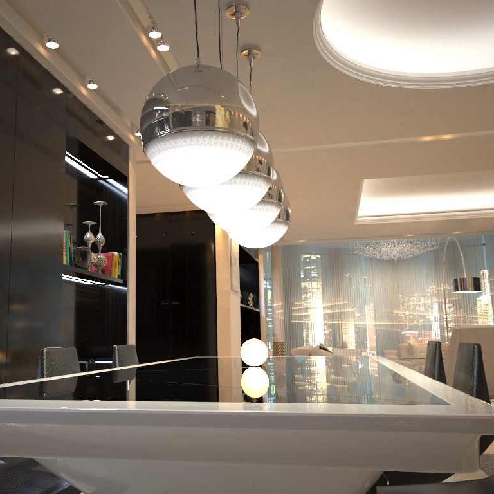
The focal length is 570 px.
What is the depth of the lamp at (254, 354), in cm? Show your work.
Endpoints: (254, 338), (254, 366)
Real span ≈ 13.1 cm
Span in the image = 366 - 338 = 28 px
Distance from the camera = focal length × real span / span in the image = 570 × 13.1 / 28 = 266.7 cm
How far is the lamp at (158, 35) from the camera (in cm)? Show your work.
Endpoints: (151, 19), (169, 49)
Real span ≈ 21.6 cm
Span in the image = √((169 - 151)² + (49 - 19)²) = 35 px
Distance from the camera = focal length × real span / span in the image = 570 × 21.6 / 35 = 351.8 cm
